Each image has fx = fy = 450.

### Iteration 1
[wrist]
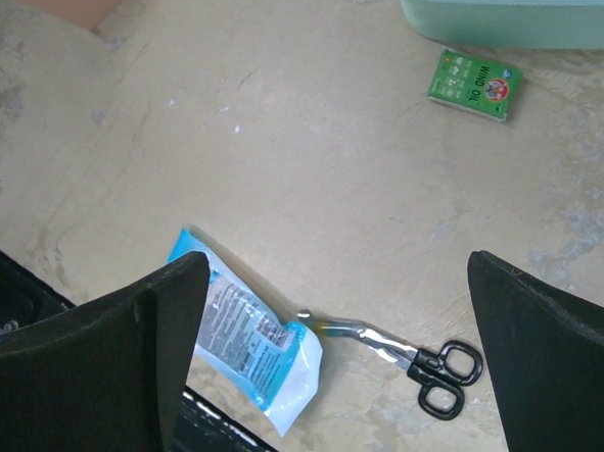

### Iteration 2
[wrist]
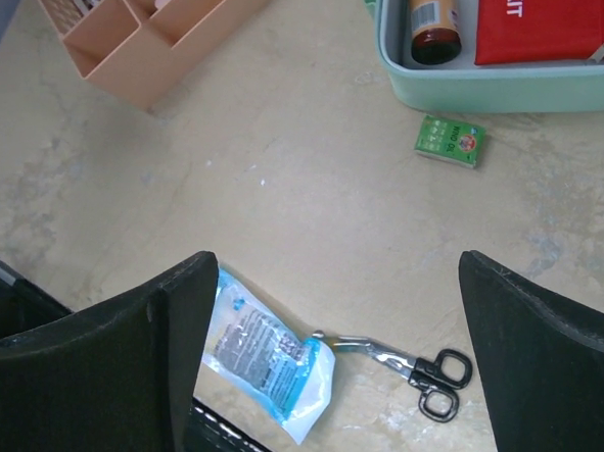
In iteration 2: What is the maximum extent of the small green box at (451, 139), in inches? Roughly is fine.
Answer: It measures roughly 2 inches.
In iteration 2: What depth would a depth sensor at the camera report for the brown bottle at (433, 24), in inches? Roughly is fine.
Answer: The depth is 15 inches.
